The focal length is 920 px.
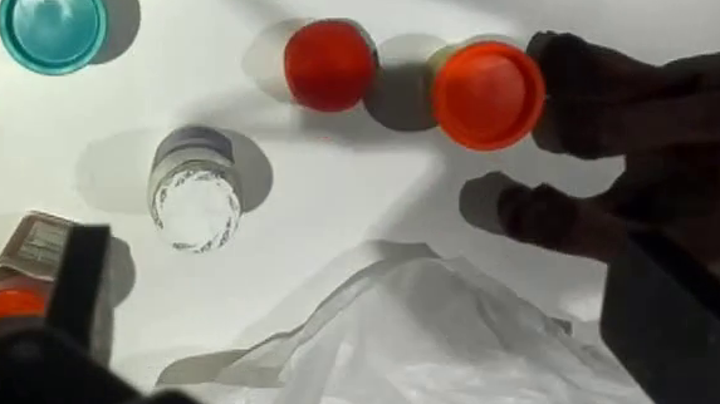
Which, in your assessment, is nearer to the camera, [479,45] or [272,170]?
[479,45]

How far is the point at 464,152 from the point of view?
0.51 metres

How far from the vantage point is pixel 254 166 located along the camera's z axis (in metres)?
0.49

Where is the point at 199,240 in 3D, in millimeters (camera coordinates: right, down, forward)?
(-72, 17, 408)

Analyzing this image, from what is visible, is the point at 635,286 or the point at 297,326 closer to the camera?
the point at 635,286

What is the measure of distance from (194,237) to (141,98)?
0.331 ft

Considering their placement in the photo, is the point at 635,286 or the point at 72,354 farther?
the point at 635,286

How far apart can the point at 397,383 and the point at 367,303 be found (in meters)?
0.04

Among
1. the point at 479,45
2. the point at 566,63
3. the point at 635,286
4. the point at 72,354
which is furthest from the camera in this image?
the point at 566,63

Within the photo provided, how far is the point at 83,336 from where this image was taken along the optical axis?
0.395 ft

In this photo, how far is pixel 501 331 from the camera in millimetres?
516

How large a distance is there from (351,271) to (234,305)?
67mm

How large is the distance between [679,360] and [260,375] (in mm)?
394

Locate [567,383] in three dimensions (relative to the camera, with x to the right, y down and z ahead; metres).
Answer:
(0.102, 0.091, 0.505)

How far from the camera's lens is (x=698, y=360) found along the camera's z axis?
0.14 meters

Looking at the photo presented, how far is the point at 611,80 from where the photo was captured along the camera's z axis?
0.48m

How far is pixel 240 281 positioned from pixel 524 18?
203mm

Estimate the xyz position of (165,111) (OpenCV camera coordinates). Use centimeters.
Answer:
(-10.1, -4.7, 47.2)

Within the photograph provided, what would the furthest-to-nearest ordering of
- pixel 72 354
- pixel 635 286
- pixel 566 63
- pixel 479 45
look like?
pixel 566 63 > pixel 479 45 > pixel 635 286 > pixel 72 354

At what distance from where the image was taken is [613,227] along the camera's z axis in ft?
1.54

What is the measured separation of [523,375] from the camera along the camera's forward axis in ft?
1.66

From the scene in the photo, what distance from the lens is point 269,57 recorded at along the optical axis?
0.47 meters
